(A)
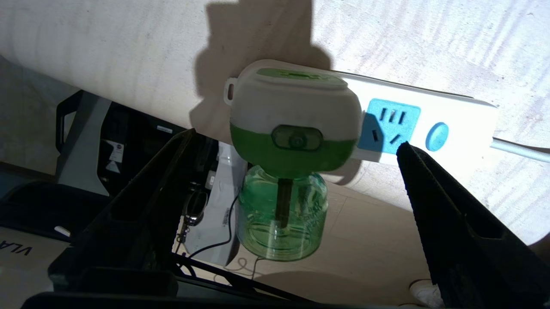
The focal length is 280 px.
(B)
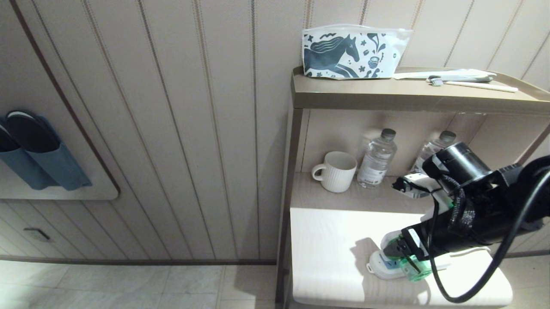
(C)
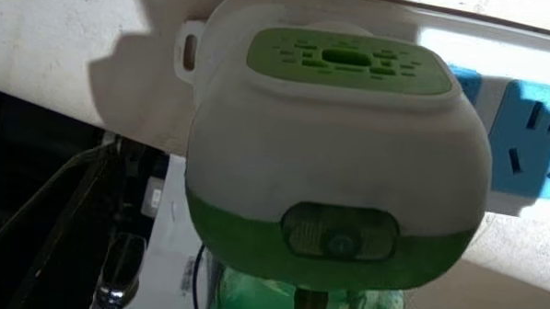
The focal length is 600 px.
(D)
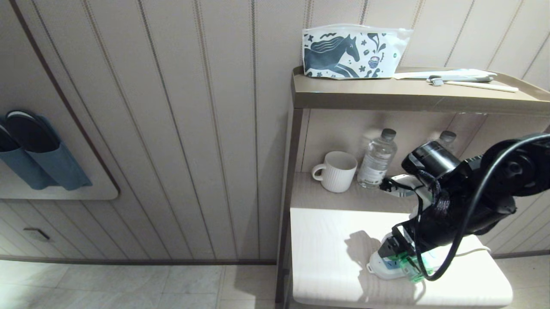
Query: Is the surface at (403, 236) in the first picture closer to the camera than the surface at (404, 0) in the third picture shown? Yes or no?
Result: no
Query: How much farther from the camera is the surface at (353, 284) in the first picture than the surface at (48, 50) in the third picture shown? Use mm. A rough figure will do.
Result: 1022 mm
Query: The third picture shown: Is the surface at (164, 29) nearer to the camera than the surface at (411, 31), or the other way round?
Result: the surface at (411, 31)
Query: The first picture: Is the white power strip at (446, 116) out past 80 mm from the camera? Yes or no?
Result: yes
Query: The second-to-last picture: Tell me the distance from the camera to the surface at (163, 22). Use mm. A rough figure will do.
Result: 183 mm
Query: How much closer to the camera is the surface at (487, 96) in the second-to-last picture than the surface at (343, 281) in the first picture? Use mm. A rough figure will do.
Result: 1054 mm
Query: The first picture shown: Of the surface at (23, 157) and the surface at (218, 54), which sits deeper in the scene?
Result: the surface at (23, 157)
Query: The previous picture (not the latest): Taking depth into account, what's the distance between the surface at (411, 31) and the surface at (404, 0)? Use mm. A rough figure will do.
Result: 25 mm
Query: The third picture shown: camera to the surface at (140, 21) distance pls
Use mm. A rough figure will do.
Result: 184 mm
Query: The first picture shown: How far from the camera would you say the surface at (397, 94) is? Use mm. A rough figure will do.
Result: 166 mm
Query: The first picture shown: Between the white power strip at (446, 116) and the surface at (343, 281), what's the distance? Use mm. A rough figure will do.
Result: 1215 mm
